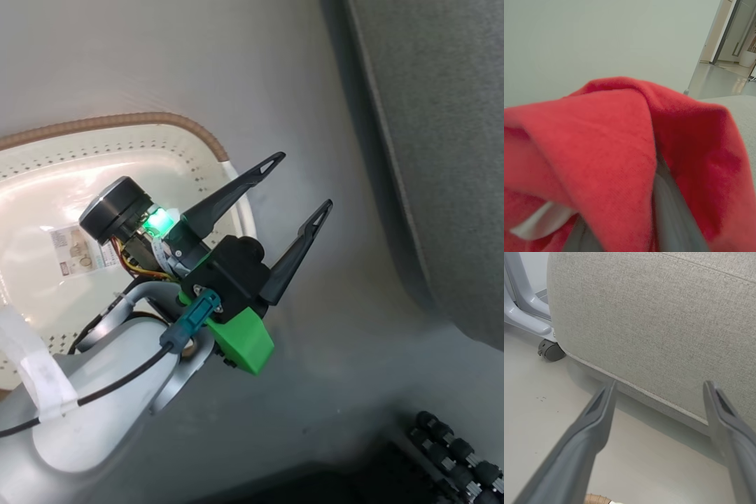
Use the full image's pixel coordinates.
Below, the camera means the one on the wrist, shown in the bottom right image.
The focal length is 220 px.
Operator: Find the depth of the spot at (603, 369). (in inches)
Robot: ~15.7 in
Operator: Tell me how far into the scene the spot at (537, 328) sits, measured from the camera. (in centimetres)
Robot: ~56.9 cm
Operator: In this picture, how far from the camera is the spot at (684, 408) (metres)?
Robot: ~0.347 m
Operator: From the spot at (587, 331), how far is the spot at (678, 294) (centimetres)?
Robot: ~16.9 cm
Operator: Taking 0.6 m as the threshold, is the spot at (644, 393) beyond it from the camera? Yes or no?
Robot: no
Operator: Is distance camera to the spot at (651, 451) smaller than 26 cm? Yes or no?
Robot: no
